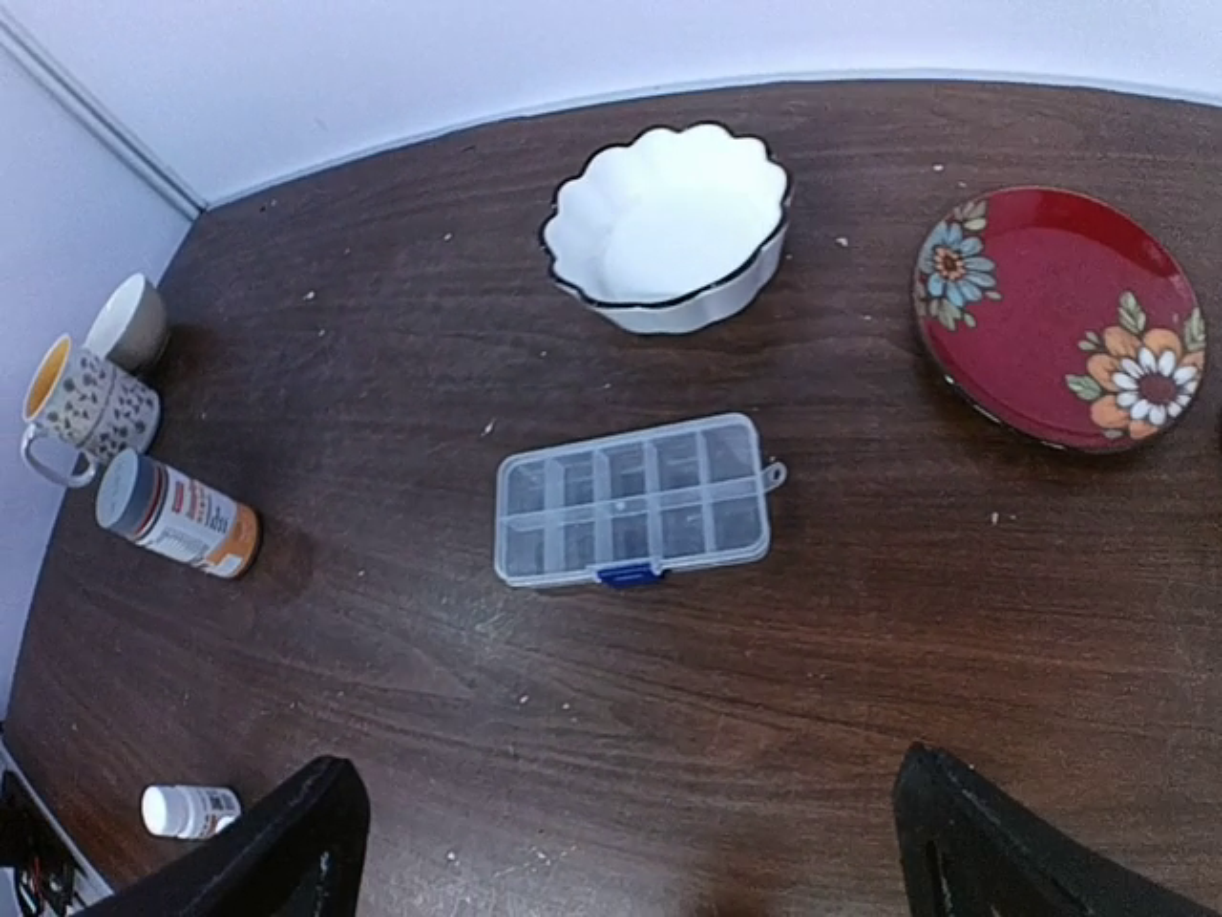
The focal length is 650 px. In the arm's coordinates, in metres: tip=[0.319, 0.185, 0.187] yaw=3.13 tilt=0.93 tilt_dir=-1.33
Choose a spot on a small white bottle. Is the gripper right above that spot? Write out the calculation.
Small white bottle: pixel (188, 812)
Spot straight below the gripper: (769, 772)
Error right in the picture ≈ -0.315 m
Error up in the picture ≈ -0.048 m
Picture right, in the arm's axes = (cos(yaw), sin(yaw)) = (cos(3.13), sin(3.13)) = (-1.000, 0.012)
Picture up, in the arm's axes = (-sin(yaw), cos(yaw)) = (-0.012, -1.000)
Move = error right × picture right + error up × picture up = -0.315 × (-1.000, 0.012) + (-0.048) × (-0.012, -1.000) = (0.316, 0.044) m
Goal = tip + move = (0.319, 0.185) + (0.316, 0.044) = (0.635, 0.229) m
Length of the move = √(0.316² + 0.044²) = 0.319 m
Lined up (within 0.02 m)? 0.319 ≥ 0.02, so no
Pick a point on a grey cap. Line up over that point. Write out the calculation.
Grey cap: pixel (128, 482)
Spot straight below the gripper: (769, 772)
Error right in the picture ≈ -0.328 m
Error up in the picture ≈ 0.133 m
Picture right, in the arm's axes = (cos(yaw), sin(yaw)) = (cos(3.13), sin(3.13)) = (-1.000, 0.012)
Picture up, in the arm's axes = (-sin(yaw), cos(yaw)) = (-0.012, -1.000)
Move = error right × picture right + error up × picture up = -0.328 × (-1.000, 0.012) + 0.133 × (-0.012, -1.000) = (0.326, -0.137) m
Goal = tip + move = (0.319, 0.185) + (0.326, -0.137) = (0.645, 0.048) m
Length of the move = √(0.326² + (-0.137)²) = 0.354 m
Lined up to begin with (within 0.02 m)? 0.354 ≥ 0.02, so no
